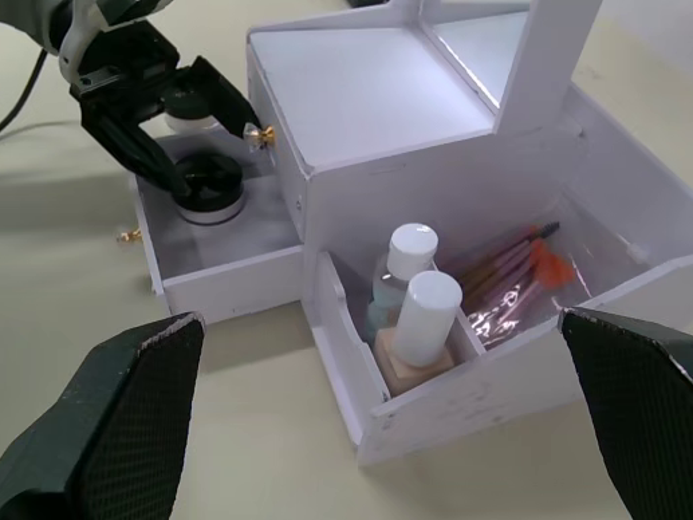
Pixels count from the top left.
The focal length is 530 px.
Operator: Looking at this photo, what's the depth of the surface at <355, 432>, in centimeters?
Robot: 29.9 centimeters.
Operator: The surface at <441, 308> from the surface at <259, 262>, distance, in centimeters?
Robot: 12.8 centimeters.
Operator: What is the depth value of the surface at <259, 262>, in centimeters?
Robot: 31.2 centimeters.
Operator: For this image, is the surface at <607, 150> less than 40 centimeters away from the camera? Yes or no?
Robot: Yes.
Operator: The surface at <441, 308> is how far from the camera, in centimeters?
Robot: 22.6 centimeters.
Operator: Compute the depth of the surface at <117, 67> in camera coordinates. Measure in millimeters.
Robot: 325 millimeters.
